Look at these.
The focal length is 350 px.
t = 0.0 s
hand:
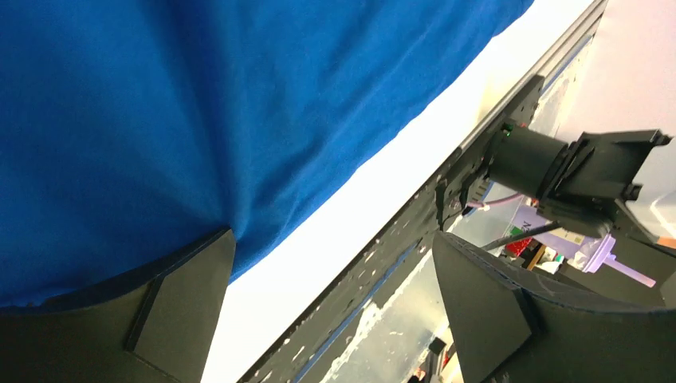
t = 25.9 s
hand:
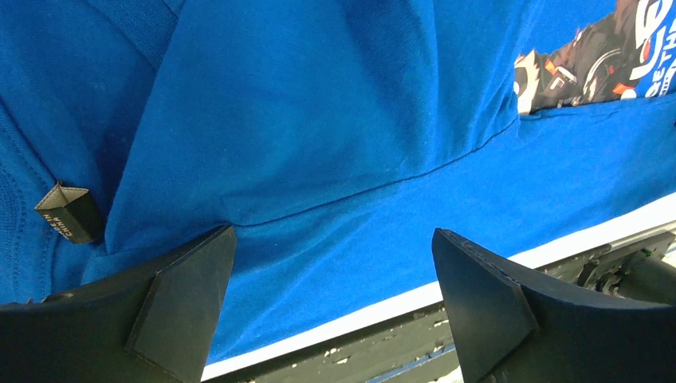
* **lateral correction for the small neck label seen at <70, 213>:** left
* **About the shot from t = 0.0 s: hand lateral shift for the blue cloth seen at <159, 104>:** 51 mm left
